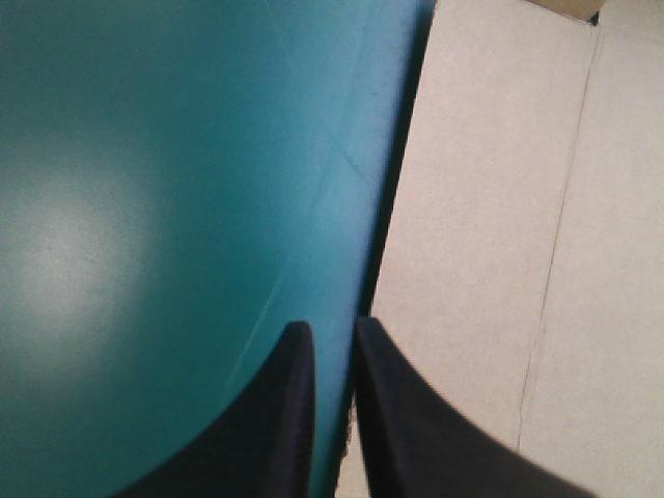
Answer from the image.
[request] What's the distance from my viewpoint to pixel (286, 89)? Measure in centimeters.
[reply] Approx. 29 cm
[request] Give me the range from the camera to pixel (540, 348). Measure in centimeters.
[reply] Approx. 31 cm
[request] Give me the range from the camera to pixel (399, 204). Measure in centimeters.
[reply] Approx. 30 cm
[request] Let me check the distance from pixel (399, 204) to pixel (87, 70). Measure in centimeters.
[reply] Approx. 18 cm
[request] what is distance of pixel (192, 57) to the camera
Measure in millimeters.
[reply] Approx. 278 mm
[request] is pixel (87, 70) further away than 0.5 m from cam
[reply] Nope
